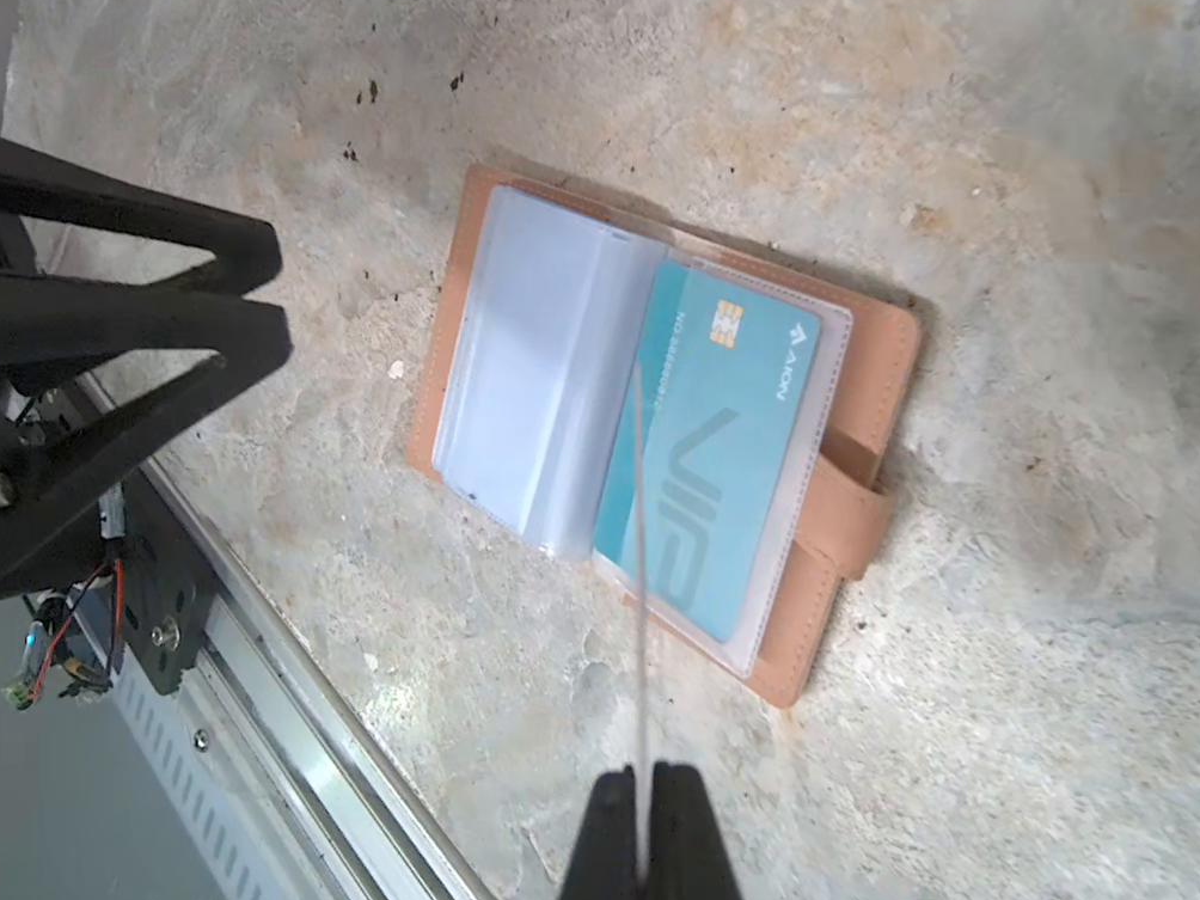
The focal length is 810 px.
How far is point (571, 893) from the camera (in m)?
0.074
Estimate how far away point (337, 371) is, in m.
0.342
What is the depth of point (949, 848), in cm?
20.3
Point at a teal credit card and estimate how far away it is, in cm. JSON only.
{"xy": [723, 344], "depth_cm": 22.5}
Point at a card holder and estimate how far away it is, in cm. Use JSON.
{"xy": [843, 519], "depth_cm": 20.2}
